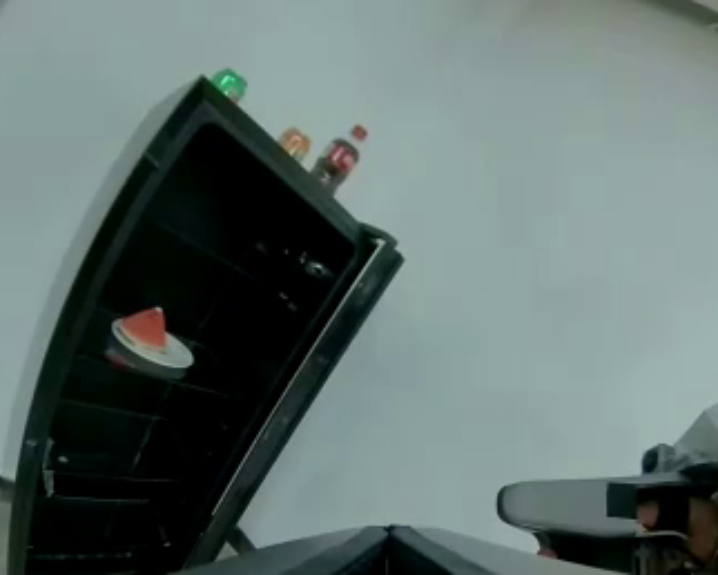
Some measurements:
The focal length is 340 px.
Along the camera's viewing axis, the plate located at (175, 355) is 0.596 m out.
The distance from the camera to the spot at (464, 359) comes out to 0.850 m.
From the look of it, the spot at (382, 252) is 0.600 m from the camera.
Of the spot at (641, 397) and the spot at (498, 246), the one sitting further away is the spot at (498, 246).
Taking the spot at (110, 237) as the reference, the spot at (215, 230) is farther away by 0.387 m.
